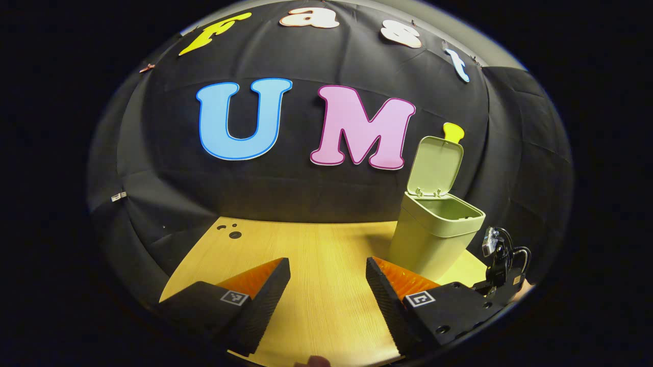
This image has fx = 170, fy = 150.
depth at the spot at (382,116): 474 mm
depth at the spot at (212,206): 552 mm
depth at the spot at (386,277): 102 mm
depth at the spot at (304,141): 479 mm
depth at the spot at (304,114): 441 mm
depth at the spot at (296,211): 624 mm
